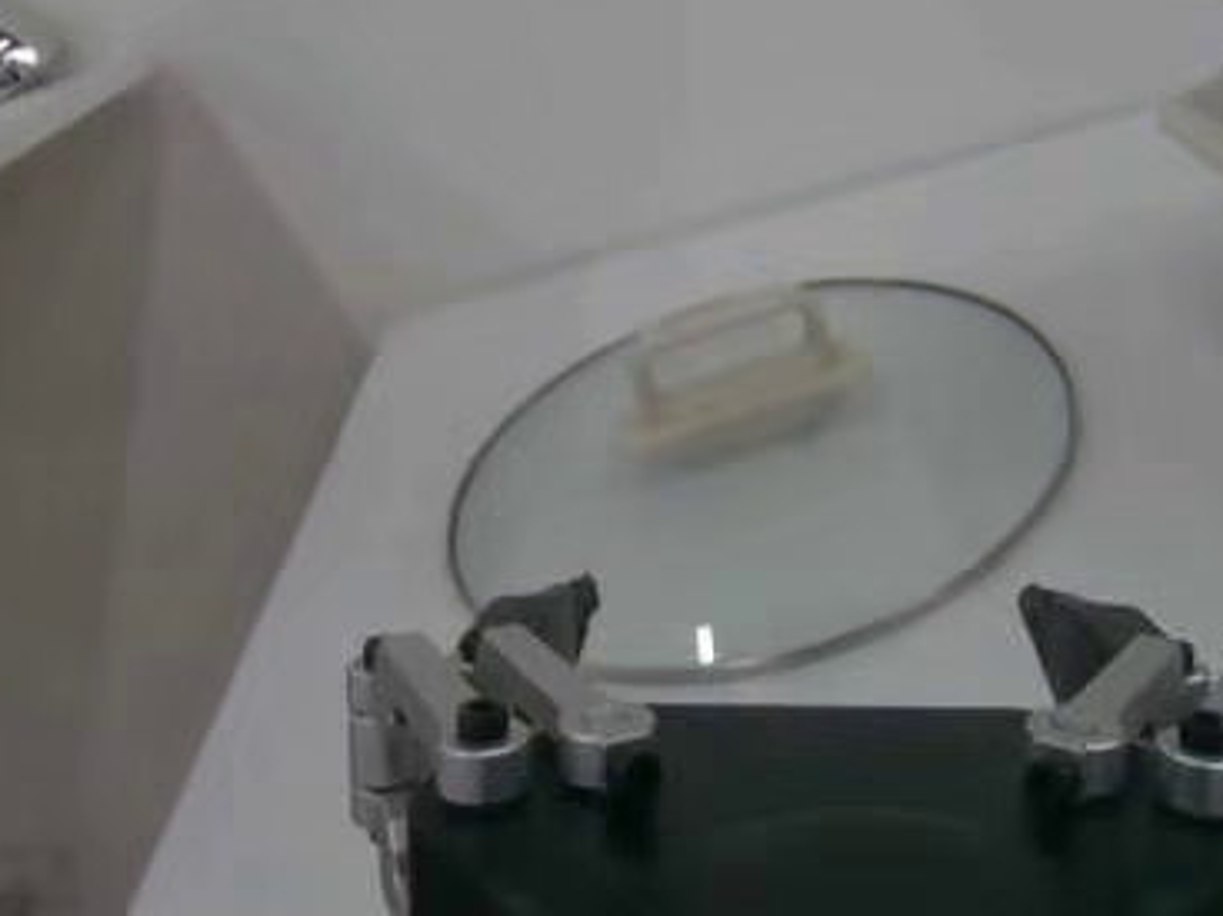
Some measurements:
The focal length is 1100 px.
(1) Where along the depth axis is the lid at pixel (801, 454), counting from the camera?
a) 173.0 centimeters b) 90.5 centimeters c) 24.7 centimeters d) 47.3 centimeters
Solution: d) 47.3 centimeters
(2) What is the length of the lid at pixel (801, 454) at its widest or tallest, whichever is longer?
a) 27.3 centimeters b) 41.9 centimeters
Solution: a) 27.3 centimeters
